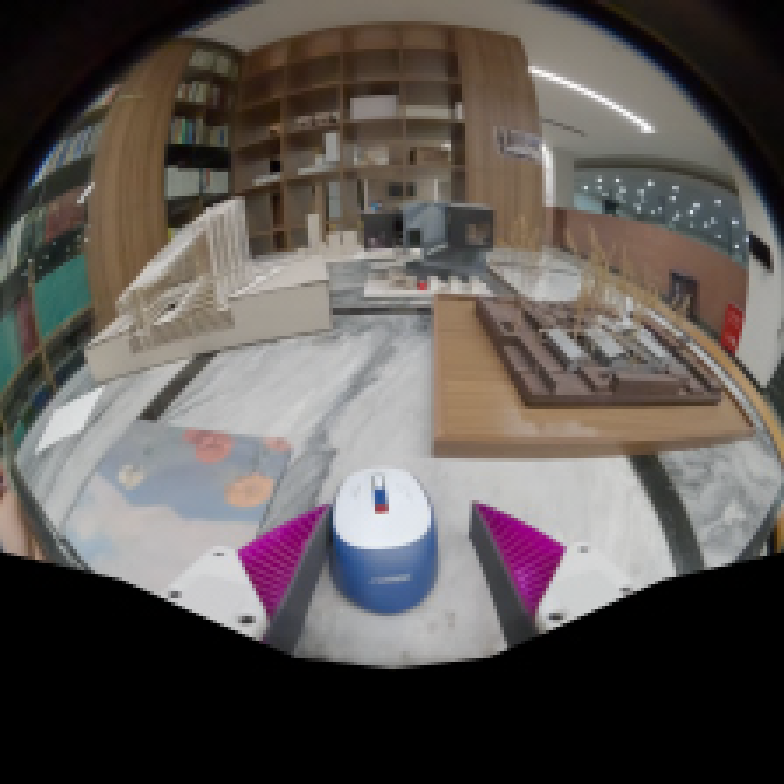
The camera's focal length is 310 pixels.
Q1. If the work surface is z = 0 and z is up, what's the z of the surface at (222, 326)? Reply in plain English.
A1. It's 4.4 centimetres up.

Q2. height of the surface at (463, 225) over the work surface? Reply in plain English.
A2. Its height is 16.1 centimetres.

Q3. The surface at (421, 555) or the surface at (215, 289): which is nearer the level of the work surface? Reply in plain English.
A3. The surface at (421, 555) is lower.

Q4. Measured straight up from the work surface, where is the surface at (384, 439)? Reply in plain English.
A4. It's 0.0 centimetres up.

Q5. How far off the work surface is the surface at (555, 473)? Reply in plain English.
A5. It's 0.0 centimetres up.

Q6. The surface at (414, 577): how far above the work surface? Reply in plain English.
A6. It's 4.1 centimetres up.

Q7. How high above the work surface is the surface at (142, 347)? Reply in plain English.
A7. Its height is 4.5 centimetres.

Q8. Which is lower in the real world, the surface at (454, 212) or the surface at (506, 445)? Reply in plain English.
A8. It's the surface at (506, 445).

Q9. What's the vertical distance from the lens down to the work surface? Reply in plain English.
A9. The camera is at 19.4 centimetres.

